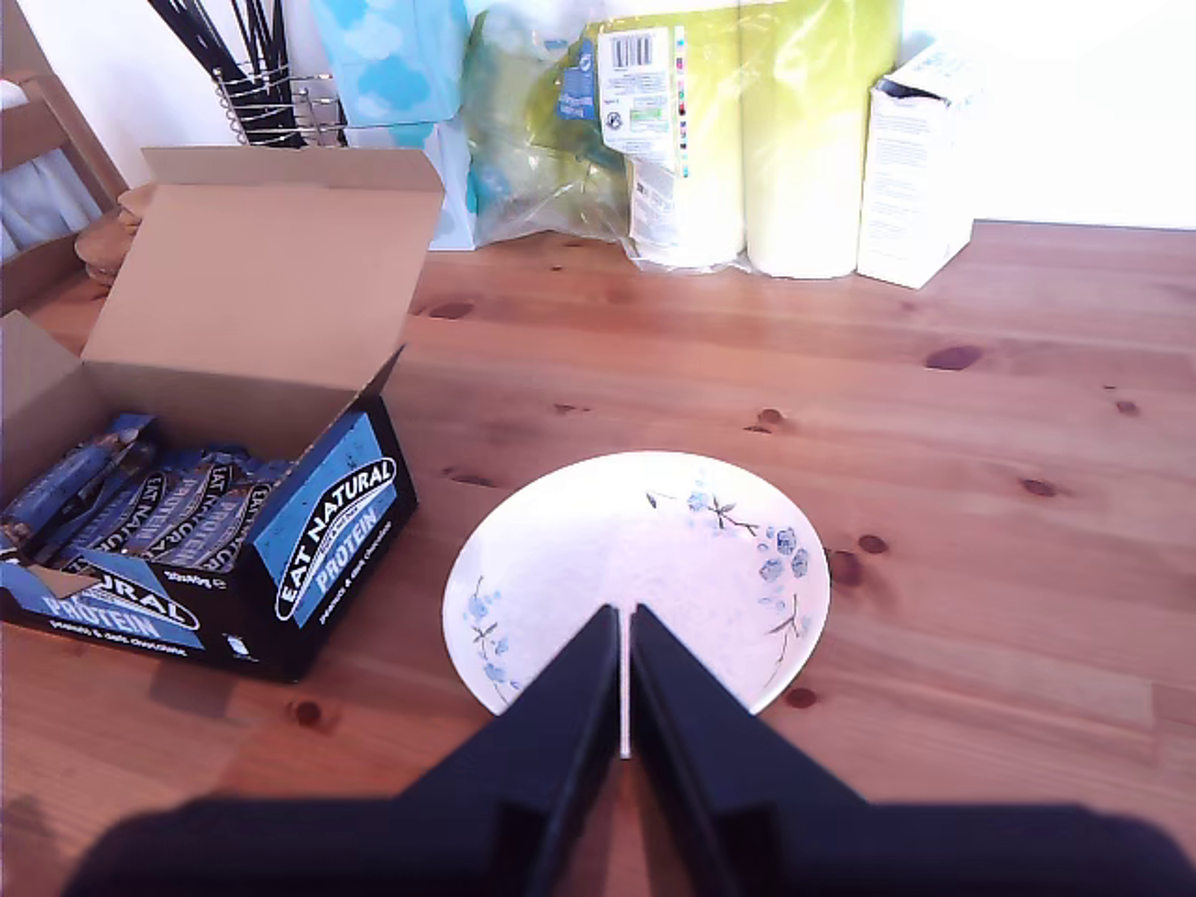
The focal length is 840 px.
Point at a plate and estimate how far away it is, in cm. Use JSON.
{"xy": [636, 561], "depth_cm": 47.2}
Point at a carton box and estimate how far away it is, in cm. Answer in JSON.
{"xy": [206, 468], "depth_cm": 56.7}
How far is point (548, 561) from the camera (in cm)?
47.6
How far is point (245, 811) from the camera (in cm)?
5.7
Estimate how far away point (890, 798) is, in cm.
36.2
